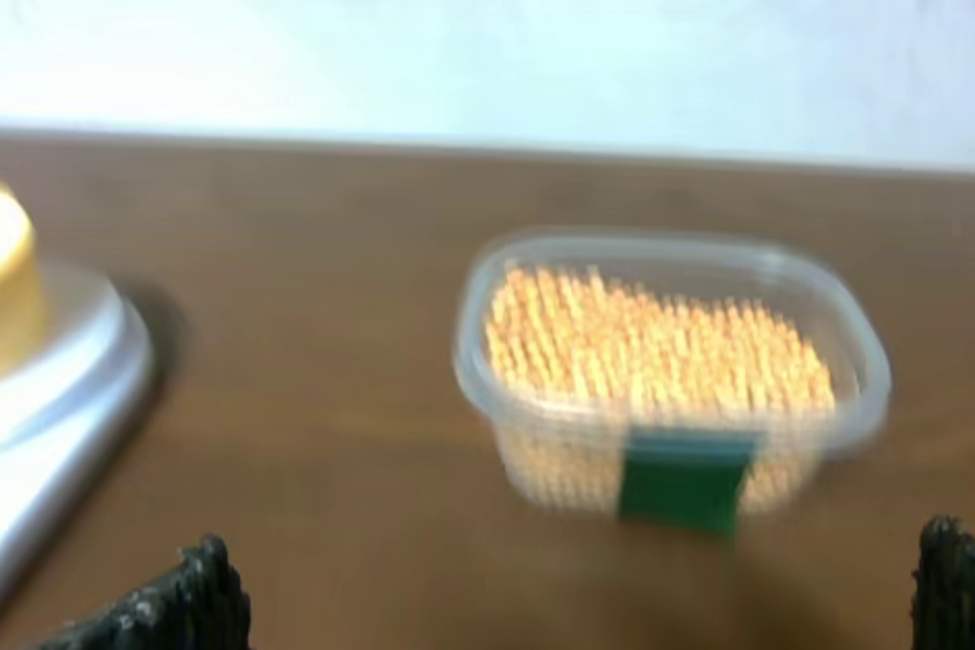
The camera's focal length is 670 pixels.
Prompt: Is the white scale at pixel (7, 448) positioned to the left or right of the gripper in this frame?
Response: left

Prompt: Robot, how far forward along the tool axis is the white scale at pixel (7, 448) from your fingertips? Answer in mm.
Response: roughly 144 mm

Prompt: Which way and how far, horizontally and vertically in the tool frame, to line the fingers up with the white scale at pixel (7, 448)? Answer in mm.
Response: left by 213 mm; down by 61 mm

